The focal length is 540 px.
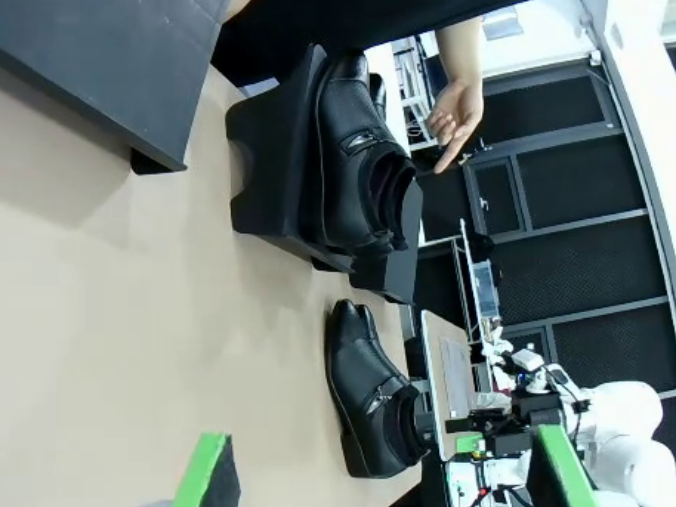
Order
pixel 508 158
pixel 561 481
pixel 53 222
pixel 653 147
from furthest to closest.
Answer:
pixel 508 158
pixel 653 147
pixel 53 222
pixel 561 481

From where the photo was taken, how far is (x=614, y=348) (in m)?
4.281

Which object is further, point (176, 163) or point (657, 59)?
point (657, 59)

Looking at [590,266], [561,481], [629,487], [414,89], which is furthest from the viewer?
[590,266]

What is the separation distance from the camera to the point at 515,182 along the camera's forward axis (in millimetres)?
4858

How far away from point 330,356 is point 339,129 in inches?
12.84

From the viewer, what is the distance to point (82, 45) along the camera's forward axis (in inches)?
11.68

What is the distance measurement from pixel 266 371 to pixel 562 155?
475.8 cm

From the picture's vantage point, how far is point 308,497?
1.988ft

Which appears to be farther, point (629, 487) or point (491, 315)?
point (491, 315)

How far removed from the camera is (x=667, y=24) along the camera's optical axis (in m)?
4.074

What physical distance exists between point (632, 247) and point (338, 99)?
4534 millimetres

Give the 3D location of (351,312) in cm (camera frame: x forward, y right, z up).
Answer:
(79.2, 1.9, -8.7)

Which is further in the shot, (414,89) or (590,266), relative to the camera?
(590,266)

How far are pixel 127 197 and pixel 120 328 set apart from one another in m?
0.113

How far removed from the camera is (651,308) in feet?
13.683

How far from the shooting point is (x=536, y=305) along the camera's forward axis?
4653 millimetres

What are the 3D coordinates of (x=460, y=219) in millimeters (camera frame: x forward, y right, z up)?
(4841, 1123, 321)

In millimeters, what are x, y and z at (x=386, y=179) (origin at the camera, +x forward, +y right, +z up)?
(632, 57, 88)

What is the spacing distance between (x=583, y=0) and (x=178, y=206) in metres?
5.279

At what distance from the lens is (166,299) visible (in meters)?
0.453

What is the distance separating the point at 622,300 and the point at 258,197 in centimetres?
456.7

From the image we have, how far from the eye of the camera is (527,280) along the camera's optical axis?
471.5 cm
